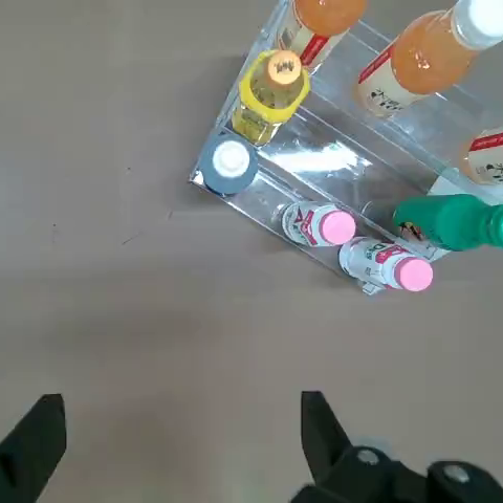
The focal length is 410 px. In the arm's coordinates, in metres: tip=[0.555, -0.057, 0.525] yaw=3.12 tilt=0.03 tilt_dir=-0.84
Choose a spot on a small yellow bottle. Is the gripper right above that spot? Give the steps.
Small yellow bottle: pixel (270, 93)
Where the gripper would land: (210, 256)
Offset right in the picture ≈ 0.061 m
Offset up in the picture ≈ 0.177 m
Picture right, in the arm's axes = (cos(yaw), sin(yaw)) = (cos(3.12), sin(3.12)) = (-1.000, 0.022)
Picture up, in the arm's axes = (-sin(yaw), cos(yaw)) = (-0.022, -1.000)
Move = offset right × picture right + offset up × picture up = 0.061 × (-1.000, 0.022) + 0.177 × (-0.022, -1.000) = (-0.065, -0.176) m
New position = tip + move = (0.555, -0.057) + (-0.065, -0.176) = (0.490, -0.233) m
Length of the move = √((-0.065)² + (-0.176)²) = 0.188 m
Lined up (within 0.02 m)? 0.188 ≥ 0.02, so no
